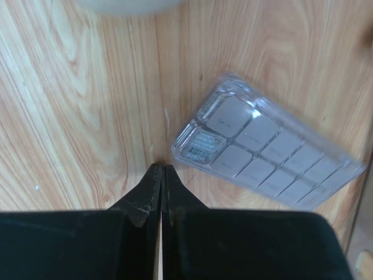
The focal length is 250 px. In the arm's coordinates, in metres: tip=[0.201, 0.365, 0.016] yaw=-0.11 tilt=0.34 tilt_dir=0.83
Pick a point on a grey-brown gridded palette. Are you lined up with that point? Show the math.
Grey-brown gridded palette: at (266, 157)
Going straight down, the gripper lands at: (160, 166)
Error right in the image ≈ 0.061 m
Error up in the image ≈ 0.006 m
Image right, in the arm's axes = (cos(yaw), sin(yaw)) = (cos(-0.11), sin(-0.11)) = (0.994, -0.110)
Image up, in the arm's axes = (-sin(yaw), cos(yaw)) = (0.110, 0.994)
Move = error right × image right + error up × image up = 0.061 × (0.994, -0.110) + 0.006 × (0.110, 0.994) = (0.061, -0.001) m
New position = tip + move = (0.201, 0.365) + (0.061, -0.001) = (0.262, 0.364) m
Length of the move = √(0.061² + (-0.001)²) = 0.061 m
Lined up (within 0.02 m)? 0.061 ≥ 0.02, so no
